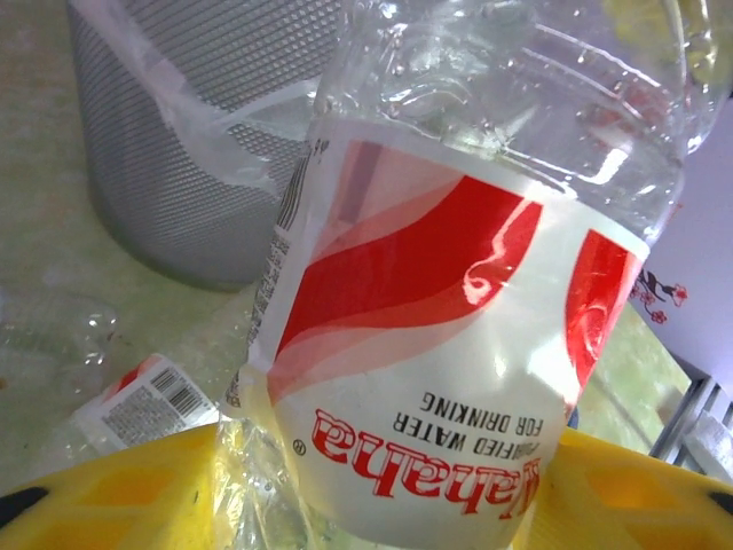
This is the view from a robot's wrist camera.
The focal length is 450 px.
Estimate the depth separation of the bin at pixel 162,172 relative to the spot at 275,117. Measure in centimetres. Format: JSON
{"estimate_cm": 6.6}
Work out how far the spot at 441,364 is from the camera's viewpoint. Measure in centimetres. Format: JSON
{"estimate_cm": 5.6}
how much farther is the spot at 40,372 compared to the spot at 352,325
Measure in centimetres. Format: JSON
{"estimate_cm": 21.5}
